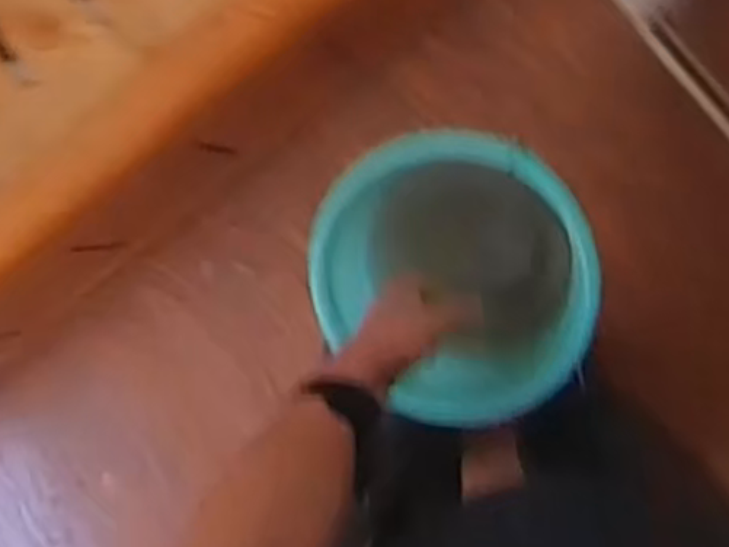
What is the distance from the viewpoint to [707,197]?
1481mm

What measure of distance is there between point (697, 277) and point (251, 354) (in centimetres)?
71.0

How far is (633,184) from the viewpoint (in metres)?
1.527

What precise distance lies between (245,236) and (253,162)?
0.118 m

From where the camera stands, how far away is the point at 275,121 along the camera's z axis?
1.486m

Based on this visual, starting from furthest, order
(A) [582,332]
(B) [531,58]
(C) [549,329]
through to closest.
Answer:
(B) [531,58] > (C) [549,329] > (A) [582,332]

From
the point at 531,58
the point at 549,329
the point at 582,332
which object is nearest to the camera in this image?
the point at 582,332

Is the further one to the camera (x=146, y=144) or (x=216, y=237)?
(x=216, y=237)

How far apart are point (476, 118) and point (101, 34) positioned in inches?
24.94

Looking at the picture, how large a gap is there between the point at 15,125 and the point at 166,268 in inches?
17.62

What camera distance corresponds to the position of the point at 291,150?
151.0cm

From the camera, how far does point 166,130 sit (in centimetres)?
109.5

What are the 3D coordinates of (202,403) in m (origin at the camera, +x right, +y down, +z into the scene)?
(-0.254, 0.204, 1.590)

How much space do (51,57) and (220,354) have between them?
59.6cm

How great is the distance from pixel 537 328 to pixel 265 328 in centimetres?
60.0

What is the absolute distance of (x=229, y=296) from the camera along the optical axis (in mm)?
1568

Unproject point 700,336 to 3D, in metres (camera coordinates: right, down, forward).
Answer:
(0.527, 0.099, 1.555)

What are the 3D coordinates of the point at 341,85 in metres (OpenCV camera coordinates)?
(-0.035, -0.287, 1.497)

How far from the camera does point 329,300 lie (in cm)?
104.6

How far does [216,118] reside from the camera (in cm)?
148.3

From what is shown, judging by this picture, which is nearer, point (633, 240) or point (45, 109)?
point (45, 109)

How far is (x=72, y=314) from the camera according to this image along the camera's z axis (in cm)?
155.8

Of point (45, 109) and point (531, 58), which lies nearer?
point (45, 109)
